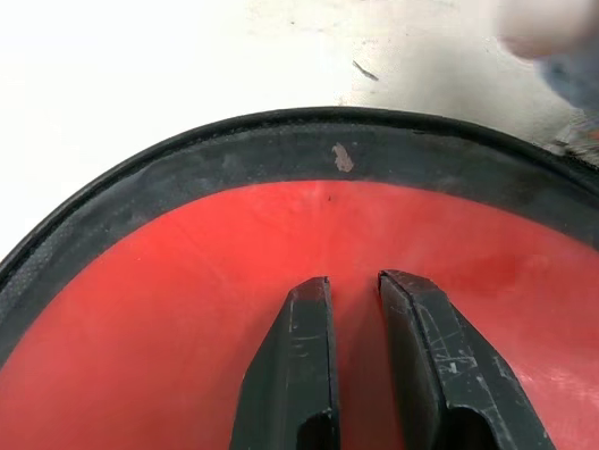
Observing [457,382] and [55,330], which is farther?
[55,330]

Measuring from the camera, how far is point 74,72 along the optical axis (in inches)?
6.68

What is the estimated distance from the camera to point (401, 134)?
4.92 inches

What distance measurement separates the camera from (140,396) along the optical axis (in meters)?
0.101

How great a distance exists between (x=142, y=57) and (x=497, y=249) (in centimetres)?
14.3

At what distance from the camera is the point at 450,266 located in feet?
0.356

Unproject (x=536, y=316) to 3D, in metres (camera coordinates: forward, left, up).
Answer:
(0.101, -0.055, -0.021)

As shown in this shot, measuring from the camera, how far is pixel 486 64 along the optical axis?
0.158 m

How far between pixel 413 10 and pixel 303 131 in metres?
0.086

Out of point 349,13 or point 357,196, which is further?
point 349,13

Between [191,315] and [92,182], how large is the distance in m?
0.047

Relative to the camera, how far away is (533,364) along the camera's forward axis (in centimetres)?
9.7

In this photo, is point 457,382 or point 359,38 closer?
point 457,382

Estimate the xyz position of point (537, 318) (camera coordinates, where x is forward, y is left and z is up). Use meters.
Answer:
(0.101, -0.055, -0.022)

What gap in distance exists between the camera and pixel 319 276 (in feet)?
0.352

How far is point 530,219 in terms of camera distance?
11.2 cm

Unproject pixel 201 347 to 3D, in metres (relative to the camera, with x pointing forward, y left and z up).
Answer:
(0.105, 0.023, -0.029)

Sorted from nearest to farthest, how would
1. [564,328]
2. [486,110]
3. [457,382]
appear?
[457,382] → [564,328] → [486,110]

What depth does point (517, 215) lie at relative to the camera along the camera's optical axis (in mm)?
113

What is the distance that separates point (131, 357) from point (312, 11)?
0.475ft

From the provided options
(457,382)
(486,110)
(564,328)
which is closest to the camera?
(457,382)
